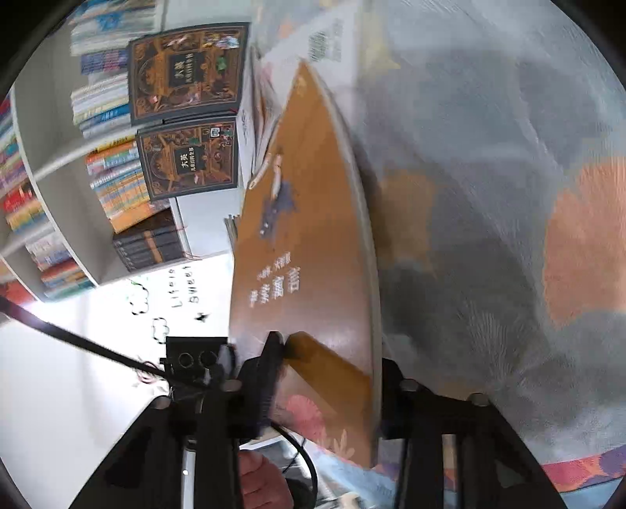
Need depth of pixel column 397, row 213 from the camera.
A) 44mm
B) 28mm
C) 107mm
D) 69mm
C) 107mm
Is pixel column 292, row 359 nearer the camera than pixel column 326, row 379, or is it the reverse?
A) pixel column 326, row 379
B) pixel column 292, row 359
A) pixel column 326, row 379
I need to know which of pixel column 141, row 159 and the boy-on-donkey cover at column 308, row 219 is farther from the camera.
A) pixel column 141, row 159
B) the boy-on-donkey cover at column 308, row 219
A) pixel column 141, row 159
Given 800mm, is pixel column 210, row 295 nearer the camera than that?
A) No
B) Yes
A) No
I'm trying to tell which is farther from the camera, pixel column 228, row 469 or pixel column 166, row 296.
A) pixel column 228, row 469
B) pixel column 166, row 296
B) pixel column 166, row 296
